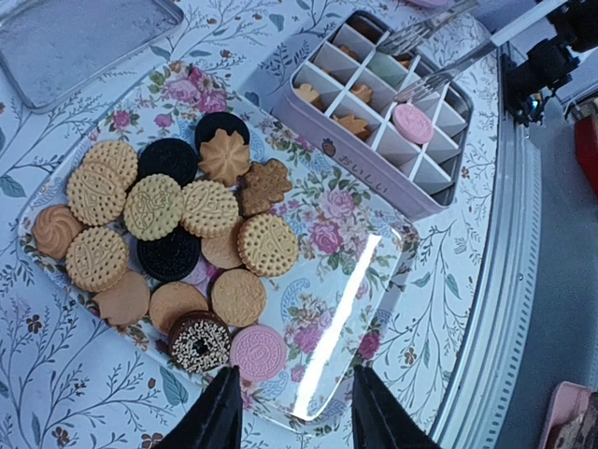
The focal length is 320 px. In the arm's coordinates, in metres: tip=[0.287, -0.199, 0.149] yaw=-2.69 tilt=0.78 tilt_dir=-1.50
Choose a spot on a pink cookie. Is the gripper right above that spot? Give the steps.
Pink cookie: pixel (258, 350)
Going straight down, the gripper lands at: (233, 339)
Error right in the image ≈ 0.018 m
Error up in the image ≈ -0.008 m
Image right, in the arm's axes = (cos(yaw), sin(yaw)) = (cos(-2.69), sin(-2.69)) = (-0.900, -0.436)
Image up, in the arm's axes = (-sin(yaw), cos(yaw)) = (0.436, -0.900)
Move = error right × image right + error up × image up = 0.018 × (-0.900, -0.436) + (-0.008) × (0.436, -0.900) = (-0.020, -0.001) m
Target = tip + move = (0.287, -0.199) + (-0.020, -0.001) = (0.267, -0.200) m
Distance to move = √((-0.020)² + (-0.001)²) = 0.02002 m
Lined up (within 0.02 m)? 0.02002 ≥ 0.02, so no
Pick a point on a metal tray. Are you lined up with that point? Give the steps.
Metal tray: pixel (59, 44)
Going straight down, the gripper lands at: (233, 339)
Error right in the image ≈ -0.205 m
Error up in the image ≈ 0.261 m
Image right, in the arm's axes = (cos(yaw), sin(yaw)) = (cos(-2.69), sin(-2.69)) = (-0.900, -0.436)
Image up, in the arm's axes = (-sin(yaw), cos(yaw)) = (0.436, -0.900)
Move = error right × image right + error up × image up = -0.205 × (-0.900, -0.436) + 0.261 × (0.436, -0.900) = (0.298, -0.146) m
Target = tip + move = (0.287, -0.199) + (0.298, -0.146) = (0.585, -0.345) m
Distance to move = √(0.298² + (-0.146)²) = 0.332 m
Lined up (within 0.02 m)? 0.332 ≥ 0.02, so no
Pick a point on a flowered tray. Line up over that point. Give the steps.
Flowered tray: pixel (358, 243)
Going straight down, the gripper lands at: (233, 339)
Error right in the image ≈ 0.110 m
Error up in the image ≈ 0.080 m
Image right, in the arm's axes = (cos(yaw), sin(yaw)) = (cos(-2.69), sin(-2.69)) = (-0.900, -0.436)
Image up, in the arm's axes = (-sin(yaw), cos(yaw)) = (0.436, -0.900)
Move = error right × image right + error up × image up = 0.110 × (-0.900, -0.436) + 0.080 × (0.436, -0.900) = (-0.064, -0.120) m
Target = tip + move = (0.287, -0.199) + (-0.064, -0.120) = (0.223, -0.319) m
Distance to move = √((-0.064)² + (-0.120)²) = 0.136 m
Lined up before moving (within 0.02 m)? 0.136 ≥ 0.02, so no
